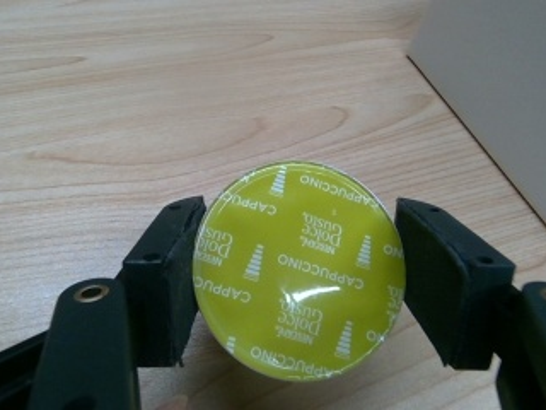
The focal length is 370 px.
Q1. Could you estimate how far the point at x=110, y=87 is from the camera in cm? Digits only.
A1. 16.9

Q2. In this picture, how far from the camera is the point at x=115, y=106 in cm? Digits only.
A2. 16.4

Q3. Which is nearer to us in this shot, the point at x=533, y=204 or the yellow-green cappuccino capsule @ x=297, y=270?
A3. yellow-green cappuccino capsule @ x=297, y=270

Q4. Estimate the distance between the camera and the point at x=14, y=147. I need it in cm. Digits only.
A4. 14.6

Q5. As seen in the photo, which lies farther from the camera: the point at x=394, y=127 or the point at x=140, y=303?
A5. point at x=394, y=127

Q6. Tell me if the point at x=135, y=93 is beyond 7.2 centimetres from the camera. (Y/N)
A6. Y

